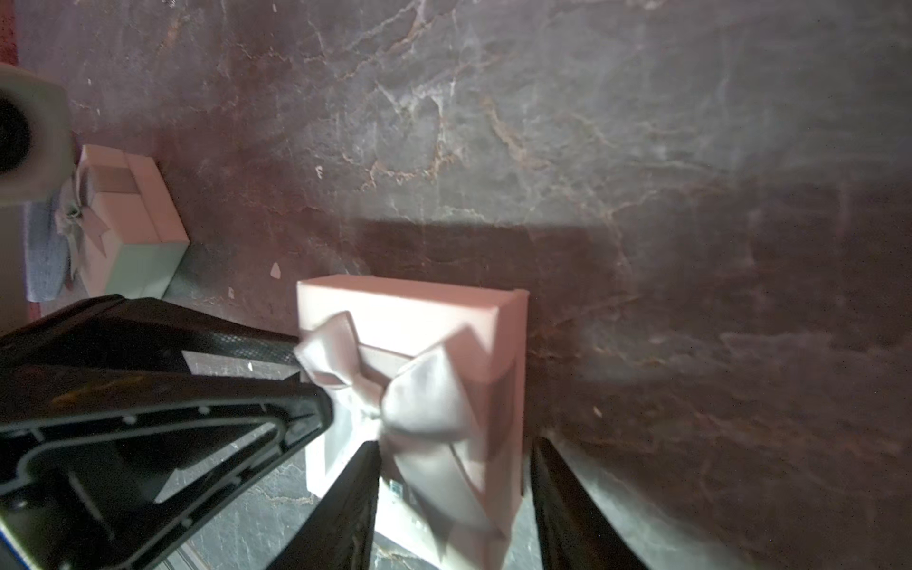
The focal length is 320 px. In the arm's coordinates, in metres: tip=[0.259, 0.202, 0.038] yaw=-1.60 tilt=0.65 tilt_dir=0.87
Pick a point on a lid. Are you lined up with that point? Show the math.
Lid: pixel (410, 305)
Where the gripper would land if it went straight down: (452, 461)
Error right in the picture: about -0.007 m
Error up in the picture: about 0.045 m
Picture right, in the arm's axes = (cos(yaw), sin(yaw)) = (cos(-1.60), sin(-1.60)) = (-0.029, -1.000)
Picture up, in the arm's axes = (-sin(yaw), cos(yaw)) = (1.000, -0.029)
Move = error right * picture right + error up * picture up = -0.007 * (-0.029, -1.000) + 0.045 * (1.000, -0.029) = (0.045, 0.006) m
Goal = tip + move = (0.259, 0.202) + (0.045, 0.006) = (0.304, 0.208) m
Distance to move = sqrt(0.045^2 + 0.006^2) = 0.045 m
Lined up (within 0.02 m)? 0.045 >= 0.02, so no
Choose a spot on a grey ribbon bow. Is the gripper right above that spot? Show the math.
Grey ribbon bow: pixel (419, 394)
Where the gripper would land if it went straight down: (452, 461)
Error right in the picture: about -0.002 m
Error up in the picture: about 0.024 m
Picture right, in the arm's axes = (cos(yaw), sin(yaw)) = (cos(-1.60), sin(-1.60)) = (-0.029, -1.000)
Picture up, in the arm's axes = (-sin(yaw), cos(yaw)) = (1.000, -0.029)
Move = error right * picture right + error up * picture up = -0.002 * (-0.029, -1.000) + 0.024 * (1.000, -0.029) = (0.024, 0.001) m
Goal = tip + move = (0.259, 0.202) + (0.024, 0.001) = (0.283, 0.203) m
Distance to move = sqrt(0.024^2 + 0.001^2) = 0.024 m
Lined up (within 0.02 m)? 0.024 >= 0.02, so no
